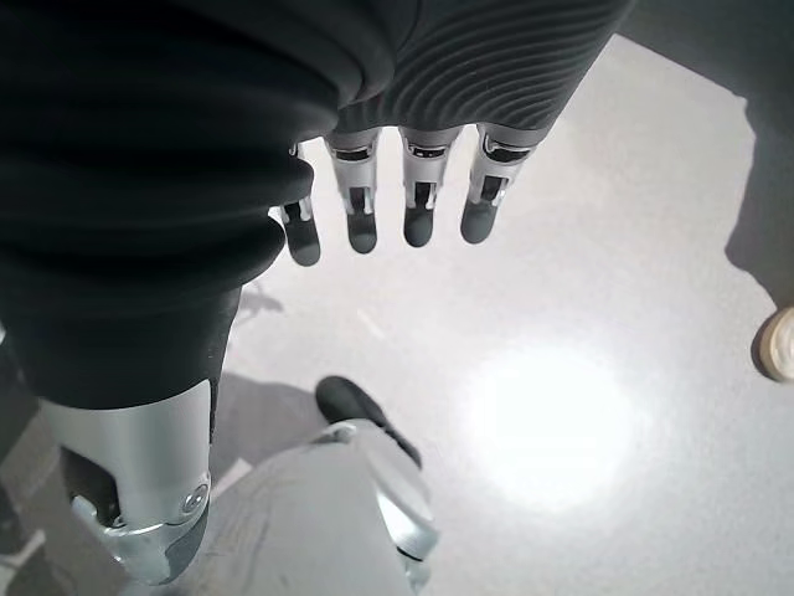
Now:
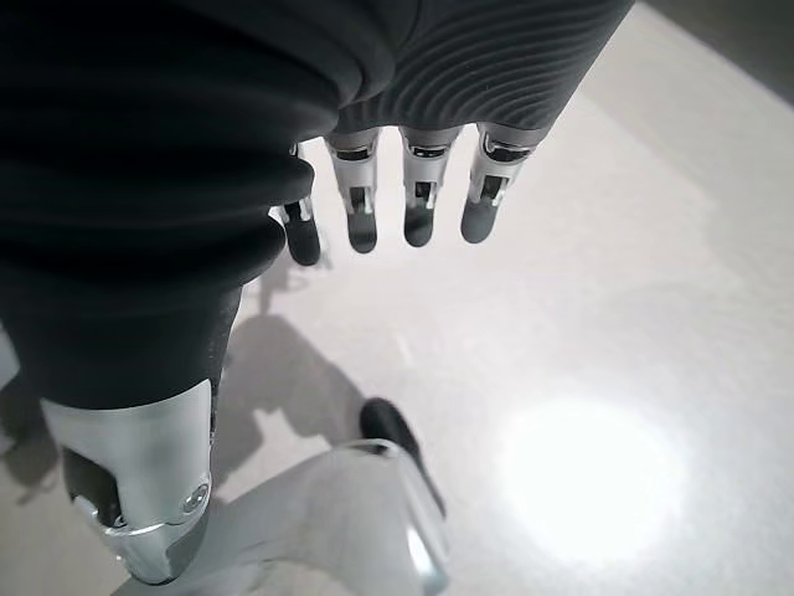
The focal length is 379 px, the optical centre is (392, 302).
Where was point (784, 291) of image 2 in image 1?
[658, 179]
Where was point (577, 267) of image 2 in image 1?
hidden
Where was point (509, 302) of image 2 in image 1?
[438, 251]
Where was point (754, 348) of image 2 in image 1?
[649, 233]
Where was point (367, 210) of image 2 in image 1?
on the gripper
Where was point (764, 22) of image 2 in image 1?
out of view
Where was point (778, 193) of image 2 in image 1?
[631, 101]
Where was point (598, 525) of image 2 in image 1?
[568, 425]
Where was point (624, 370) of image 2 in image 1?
[551, 282]
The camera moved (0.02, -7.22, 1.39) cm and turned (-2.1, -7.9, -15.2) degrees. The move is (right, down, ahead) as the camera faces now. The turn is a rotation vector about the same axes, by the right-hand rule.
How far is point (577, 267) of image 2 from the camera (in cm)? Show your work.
In image 1: hidden, so can't triangulate
Depth ≈ 57.5 cm
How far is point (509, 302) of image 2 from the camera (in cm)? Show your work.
In image 1: (438, 251)
Lens distortion: small
With the camera's turn undone = (438, 251) rotated by (2.1, 7.9, 15.2) degrees = (506, 257)
Shift in y = 257 - 302 = -45 px
Pixels from centre = 257 - 302 = -45 px
Depth = (focal length * move down - pixels from centre * move ahead) / shift = (379 * (-7.22) - (-45) * 1.39) / (-45) = (-2736.38 - (-62.55)) / (-45) = -2673.83 / (-45) = 59.4 cm
